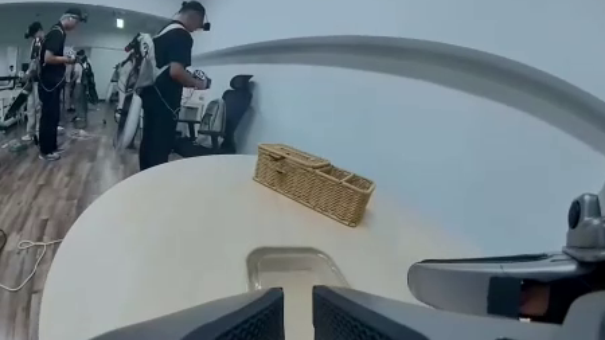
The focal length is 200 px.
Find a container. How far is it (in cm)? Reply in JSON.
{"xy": [293, 265], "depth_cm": 24.2}
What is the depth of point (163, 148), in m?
1.428
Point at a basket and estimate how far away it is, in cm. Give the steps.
Pixel: (315, 184)
Edge pixels: (257, 157), (366, 206)
Size in pixels = sqrt((366 - 257)**2 + (206 - 157)**2) = 120 px
True size ~ 29.3 cm
Distance = focal length * true size / size in pixels = 200 * 29.3 / 120 = 48.8 cm
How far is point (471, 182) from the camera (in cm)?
82.8
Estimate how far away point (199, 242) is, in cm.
28.2
